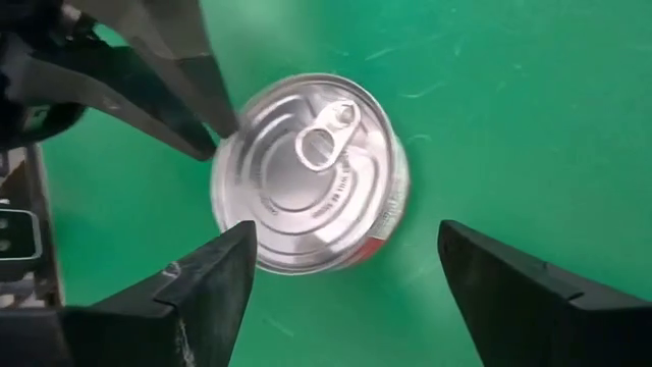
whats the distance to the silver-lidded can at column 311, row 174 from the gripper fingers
Around 3.8 centimeters to the silver-lidded can at column 311, row 174.
